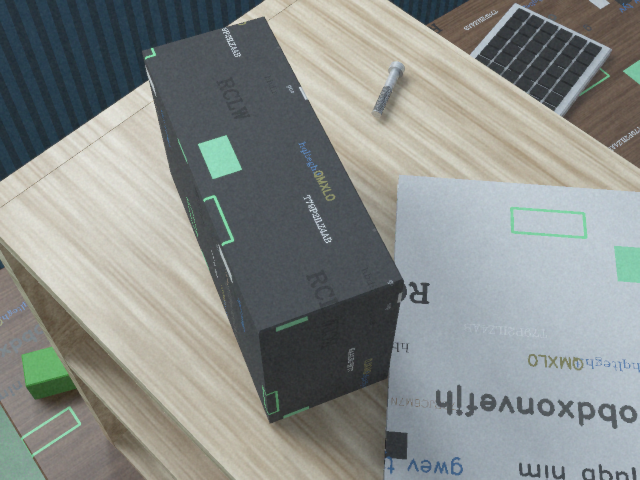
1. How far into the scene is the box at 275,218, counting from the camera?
356 millimeters.
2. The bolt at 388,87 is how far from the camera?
513 millimeters.
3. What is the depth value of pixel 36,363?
793 millimeters.
